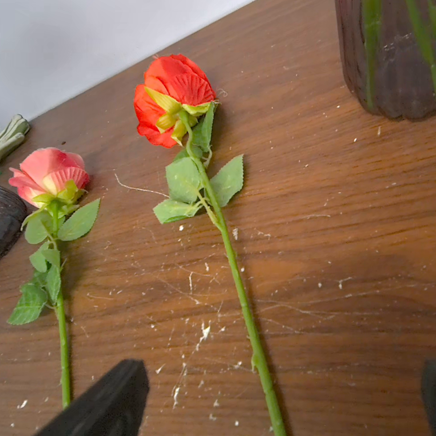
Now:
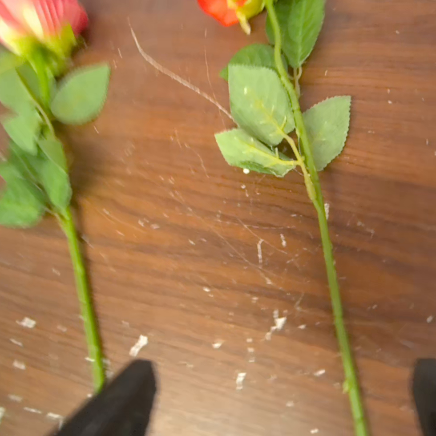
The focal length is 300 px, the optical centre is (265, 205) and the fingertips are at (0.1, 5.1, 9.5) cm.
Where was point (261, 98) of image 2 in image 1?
[185, 177]
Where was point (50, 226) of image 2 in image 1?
[50, 319]
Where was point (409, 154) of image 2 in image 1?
[288, 173]
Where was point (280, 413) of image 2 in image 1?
[208, 415]
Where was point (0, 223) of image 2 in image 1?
[15, 325]
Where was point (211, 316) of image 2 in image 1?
[155, 346]
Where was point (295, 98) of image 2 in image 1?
[202, 167]
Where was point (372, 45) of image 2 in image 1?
[257, 121]
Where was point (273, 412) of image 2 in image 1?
[202, 416]
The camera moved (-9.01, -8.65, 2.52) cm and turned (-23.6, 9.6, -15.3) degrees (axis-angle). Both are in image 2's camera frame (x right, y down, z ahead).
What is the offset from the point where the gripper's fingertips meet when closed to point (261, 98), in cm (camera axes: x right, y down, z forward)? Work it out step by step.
In image 1: (185, 177)
Lens distortion: small
Corrected for the turn = (185, 177) rotated by (23.6, -9.6, 15.3) degrees = (142, -1)
Shift in x = 142 - 261 = -119 px
Pixels from centre = 142 - 265 = -123 px
Depth = (focal length * move right - pixels from centre * move ahead) / shift = (300 * (-9.01) - (-123) * 2.52) / (-119) = (-2703 - (-309.96)) / (-119) = -2393.04 / (-119) = 20.1 cm
Right of the camera ≈ -0.3 cm
Down from the camera ≈ -6.7 cm
From the fingertips = (right, down, depth) - fingertips = (-0.3, -6.7, 20.1) - (0.1, 5.1, 9.5) = (-0.4, -11.8, 10.6) cm
Between the fingers? no
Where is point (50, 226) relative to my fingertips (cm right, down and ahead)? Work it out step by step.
In image 1: (50, 319)
Lens distortion: small, but non-square pixels can throw off triangulation
Estimated depth ≈ 21.9 cm
Right of the camera = (x - centre x) * depth / focal length = (50 - 265) * 21.9 / 300 = -15.7 cm
Down from the camera = (y - centre y) * depth / focal length = (226 - 205) * 21.9 / 300 = 1.5 cm
From the fingertips = (right, down, depth) - fingertips = (-15.7, 1.5, 21.9) - (0.1, 5.1, 9.5) = (-15.8, -3.6, 12.4) cm
Between the fingers? no
